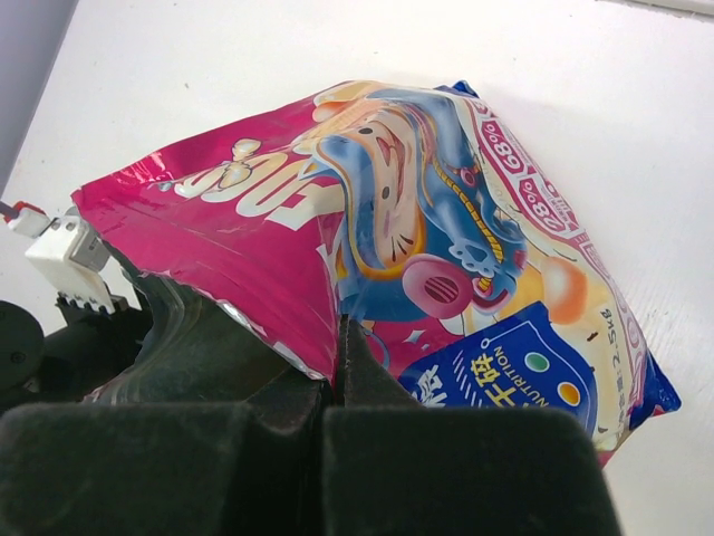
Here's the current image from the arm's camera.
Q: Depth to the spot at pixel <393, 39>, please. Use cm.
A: 45 centimeters
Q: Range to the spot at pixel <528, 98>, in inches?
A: 16 inches
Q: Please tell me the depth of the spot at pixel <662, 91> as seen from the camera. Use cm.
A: 37 centimeters
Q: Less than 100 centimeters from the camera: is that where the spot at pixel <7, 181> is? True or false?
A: true
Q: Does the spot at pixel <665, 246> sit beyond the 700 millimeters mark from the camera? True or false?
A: false
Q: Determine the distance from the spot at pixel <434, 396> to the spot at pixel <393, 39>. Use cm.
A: 39 centimeters
